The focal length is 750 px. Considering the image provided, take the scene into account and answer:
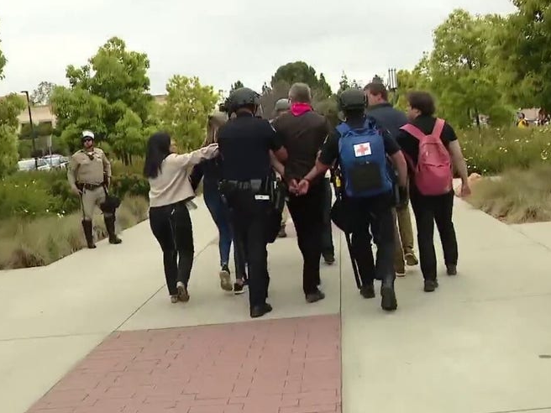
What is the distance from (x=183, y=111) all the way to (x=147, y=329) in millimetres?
24611

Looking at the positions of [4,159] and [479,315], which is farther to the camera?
[4,159]

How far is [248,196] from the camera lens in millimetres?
6413

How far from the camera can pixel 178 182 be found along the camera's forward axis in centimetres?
704

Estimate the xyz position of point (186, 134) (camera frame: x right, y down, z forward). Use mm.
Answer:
(-3455, -2802, 29439)

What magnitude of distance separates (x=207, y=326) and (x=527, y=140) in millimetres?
14242

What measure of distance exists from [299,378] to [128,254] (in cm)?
617

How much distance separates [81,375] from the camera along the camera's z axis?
547 cm

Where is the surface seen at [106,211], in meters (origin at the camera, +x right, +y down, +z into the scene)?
(-2.54, 0.07, 11.34)

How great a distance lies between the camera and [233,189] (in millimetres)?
6447

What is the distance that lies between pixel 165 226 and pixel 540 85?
7.09 m

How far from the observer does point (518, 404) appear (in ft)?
13.6

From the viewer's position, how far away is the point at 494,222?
10445mm

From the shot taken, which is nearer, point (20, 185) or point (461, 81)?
point (20, 185)

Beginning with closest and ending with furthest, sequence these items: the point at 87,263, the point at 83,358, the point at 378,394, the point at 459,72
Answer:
the point at 378,394 < the point at 83,358 < the point at 87,263 < the point at 459,72

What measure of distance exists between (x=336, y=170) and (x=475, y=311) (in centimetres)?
166

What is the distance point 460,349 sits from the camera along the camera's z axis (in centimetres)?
515

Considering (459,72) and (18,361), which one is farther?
(459,72)

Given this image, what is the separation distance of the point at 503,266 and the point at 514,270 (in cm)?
24

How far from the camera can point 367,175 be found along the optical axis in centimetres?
607

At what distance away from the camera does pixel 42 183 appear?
1627 cm

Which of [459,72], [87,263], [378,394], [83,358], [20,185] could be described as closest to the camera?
[378,394]

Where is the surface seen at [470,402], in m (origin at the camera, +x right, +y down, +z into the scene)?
(1.11, 1.11, 4.25)
